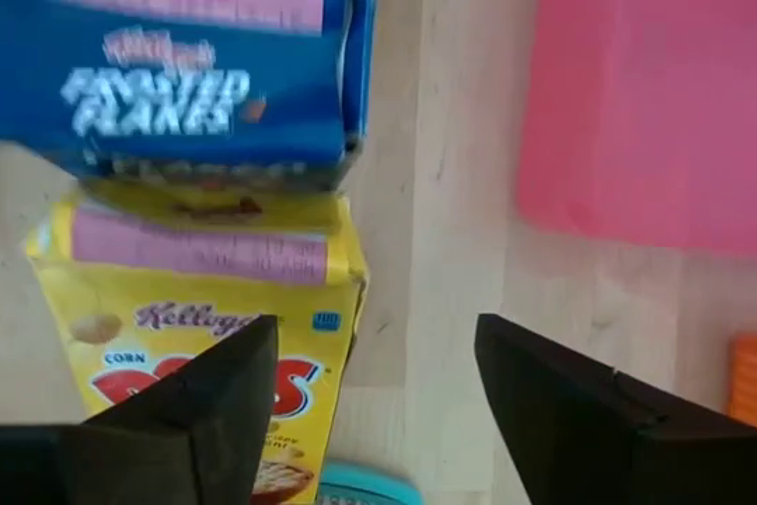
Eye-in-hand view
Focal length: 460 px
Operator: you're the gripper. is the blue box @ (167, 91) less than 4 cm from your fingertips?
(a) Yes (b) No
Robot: (b) No
